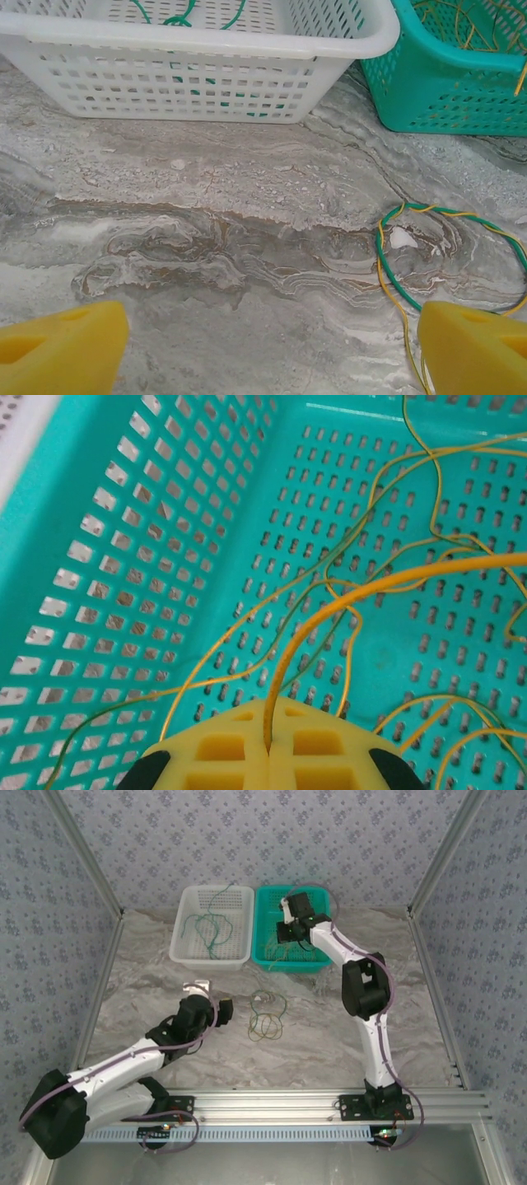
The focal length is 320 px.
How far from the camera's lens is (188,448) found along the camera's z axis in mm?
145

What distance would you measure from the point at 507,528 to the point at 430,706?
10.0 cm

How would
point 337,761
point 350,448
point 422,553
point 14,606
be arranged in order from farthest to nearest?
point 350,448
point 422,553
point 14,606
point 337,761

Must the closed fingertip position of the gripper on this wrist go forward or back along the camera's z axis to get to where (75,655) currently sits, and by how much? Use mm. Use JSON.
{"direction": "forward", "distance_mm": 29}

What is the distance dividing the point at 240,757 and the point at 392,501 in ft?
0.53

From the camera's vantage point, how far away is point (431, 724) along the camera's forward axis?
153 millimetres

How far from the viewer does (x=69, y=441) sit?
0.10 metres

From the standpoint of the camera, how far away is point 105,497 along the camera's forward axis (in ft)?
0.39

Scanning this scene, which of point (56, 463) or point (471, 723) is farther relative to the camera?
point (471, 723)

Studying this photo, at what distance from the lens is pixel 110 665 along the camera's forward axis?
137 millimetres

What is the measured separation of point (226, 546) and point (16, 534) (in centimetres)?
10.3

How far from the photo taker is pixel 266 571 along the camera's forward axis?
187 mm

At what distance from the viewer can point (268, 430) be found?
189 mm

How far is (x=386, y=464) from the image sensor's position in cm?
18.2

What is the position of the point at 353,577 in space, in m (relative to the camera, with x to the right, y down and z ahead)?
(0.048, -0.008, 0.175)

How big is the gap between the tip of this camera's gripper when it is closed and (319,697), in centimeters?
7.9

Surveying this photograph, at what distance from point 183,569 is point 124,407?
0.08 meters

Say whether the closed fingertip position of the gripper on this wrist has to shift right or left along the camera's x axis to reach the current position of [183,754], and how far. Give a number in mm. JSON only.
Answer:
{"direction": "left", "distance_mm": 17}

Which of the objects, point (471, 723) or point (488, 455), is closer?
point (471, 723)

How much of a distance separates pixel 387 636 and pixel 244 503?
0.11m

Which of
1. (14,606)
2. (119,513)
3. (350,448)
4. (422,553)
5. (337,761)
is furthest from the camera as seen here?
(350,448)

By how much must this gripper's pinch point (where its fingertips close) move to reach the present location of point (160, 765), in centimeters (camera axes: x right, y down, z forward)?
(-2.1, -0.3, -3.4)

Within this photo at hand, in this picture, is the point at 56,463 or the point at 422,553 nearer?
the point at 56,463

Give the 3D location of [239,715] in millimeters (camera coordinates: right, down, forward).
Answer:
(-6, 31, 80)

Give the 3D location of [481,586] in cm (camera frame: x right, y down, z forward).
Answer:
(11.0, -0.3, 16.1)

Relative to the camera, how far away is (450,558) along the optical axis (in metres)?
0.17

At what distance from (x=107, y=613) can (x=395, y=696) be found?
13.9 cm
